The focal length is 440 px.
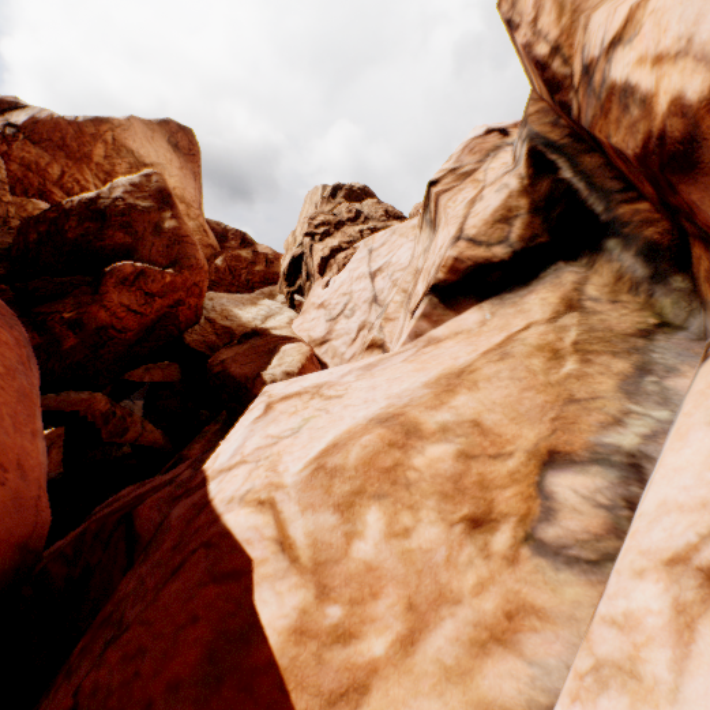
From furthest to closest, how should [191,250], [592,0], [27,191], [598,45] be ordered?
[27,191]
[191,250]
[592,0]
[598,45]

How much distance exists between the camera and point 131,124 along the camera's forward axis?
35.6 m

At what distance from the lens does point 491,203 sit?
25.3 feet

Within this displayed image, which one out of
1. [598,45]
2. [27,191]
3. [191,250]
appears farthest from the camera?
[27,191]

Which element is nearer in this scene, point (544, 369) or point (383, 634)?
point (383, 634)

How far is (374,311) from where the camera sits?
943 inches

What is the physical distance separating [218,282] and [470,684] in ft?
142

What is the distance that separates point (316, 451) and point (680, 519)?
362 cm

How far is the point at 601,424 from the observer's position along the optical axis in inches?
194

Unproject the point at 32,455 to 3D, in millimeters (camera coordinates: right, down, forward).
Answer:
(-6583, 2025, 8853)

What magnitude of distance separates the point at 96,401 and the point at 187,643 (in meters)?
24.1

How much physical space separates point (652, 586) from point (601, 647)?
1.69ft

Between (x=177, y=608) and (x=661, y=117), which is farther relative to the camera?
(x=177, y=608)

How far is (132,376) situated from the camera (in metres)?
28.2

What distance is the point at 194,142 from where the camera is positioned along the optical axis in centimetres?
4556

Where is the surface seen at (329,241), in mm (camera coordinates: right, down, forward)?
(-1845, -8112, 30399)

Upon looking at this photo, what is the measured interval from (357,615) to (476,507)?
4.96ft

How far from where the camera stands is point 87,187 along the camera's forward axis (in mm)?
35233

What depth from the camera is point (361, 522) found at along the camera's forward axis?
4.63 metres

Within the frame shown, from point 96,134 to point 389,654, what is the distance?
138ft

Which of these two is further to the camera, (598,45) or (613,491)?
(598,45)

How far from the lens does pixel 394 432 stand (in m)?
5.30

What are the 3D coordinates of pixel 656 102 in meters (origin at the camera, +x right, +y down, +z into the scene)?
(2.74, -2.31, 3.90)
